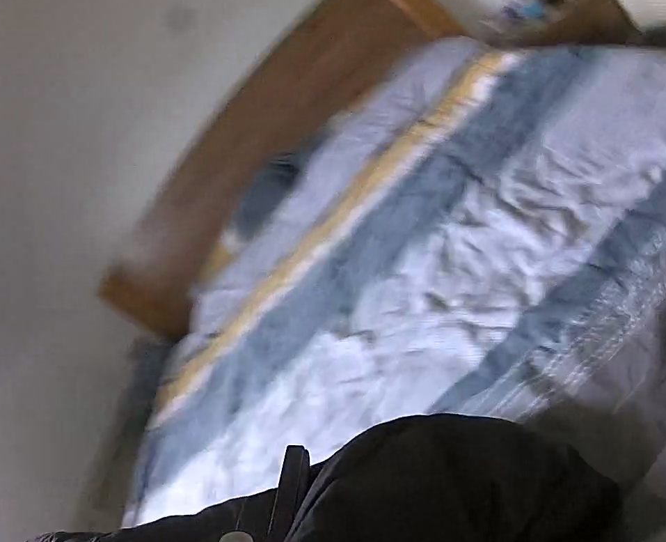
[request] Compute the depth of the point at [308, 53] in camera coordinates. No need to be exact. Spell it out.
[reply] One hundred forty-six centimetres.
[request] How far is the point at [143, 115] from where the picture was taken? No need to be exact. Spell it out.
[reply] One hundred fifty-five centimetres.
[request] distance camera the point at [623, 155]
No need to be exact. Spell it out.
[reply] Forty-one centimetres.
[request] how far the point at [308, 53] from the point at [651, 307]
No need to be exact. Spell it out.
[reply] One hundred forty-nine centimetres.
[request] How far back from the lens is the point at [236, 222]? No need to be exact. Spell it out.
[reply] One hundred sixty-three centimetres.
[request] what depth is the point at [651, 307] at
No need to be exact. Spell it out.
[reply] Twenty-seven centimetres.
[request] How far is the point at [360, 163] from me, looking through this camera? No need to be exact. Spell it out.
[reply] One hundred twenty-three centimetres.
